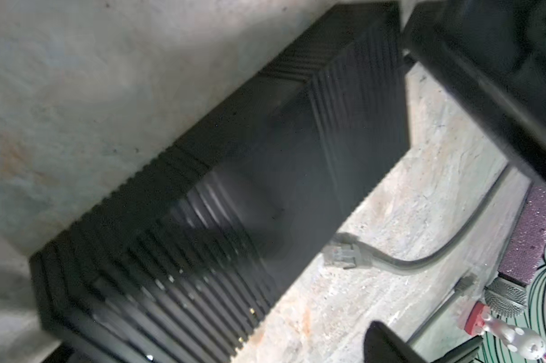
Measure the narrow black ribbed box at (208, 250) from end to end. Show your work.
True size ≈ 13.9 cm
Edge pixels: (87, 354), (404, 85)
Size in pixels = √((404 − 87)² + (354 − 85)²) = 416 px
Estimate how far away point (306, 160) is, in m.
0.103
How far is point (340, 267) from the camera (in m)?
0.192
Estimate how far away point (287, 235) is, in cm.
10.7
